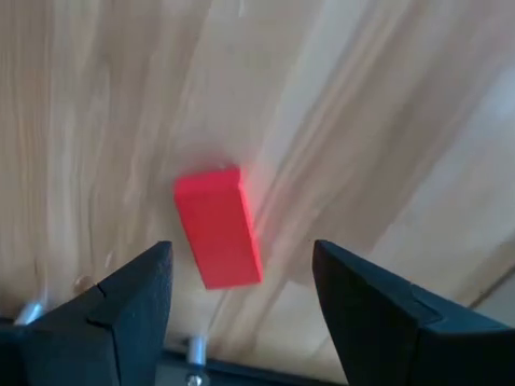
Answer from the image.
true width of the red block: 3.3 cm
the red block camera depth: 16.3 cm
